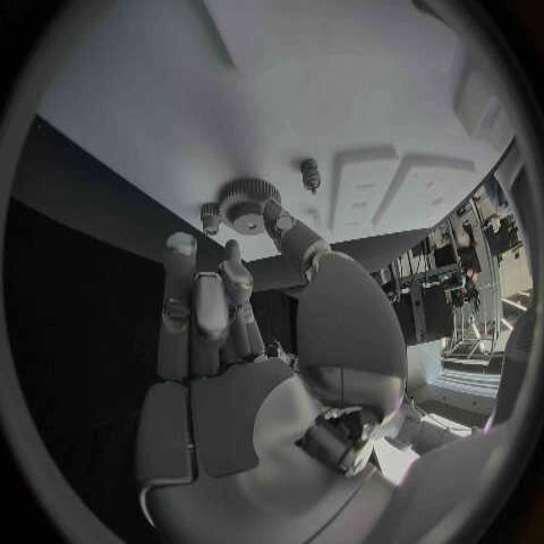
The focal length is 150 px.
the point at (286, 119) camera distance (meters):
0.074
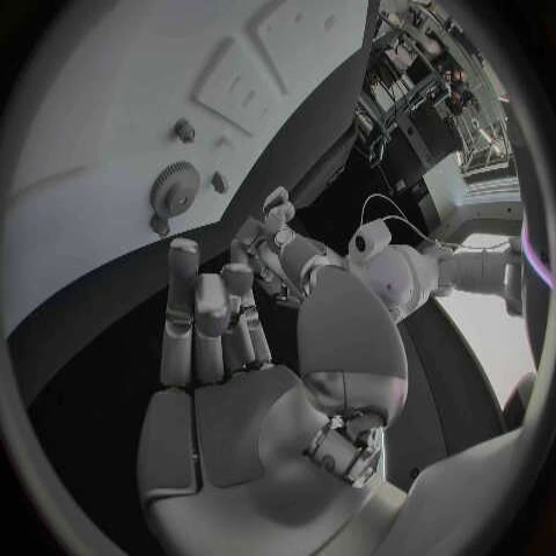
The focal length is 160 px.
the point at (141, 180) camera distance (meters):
0.103
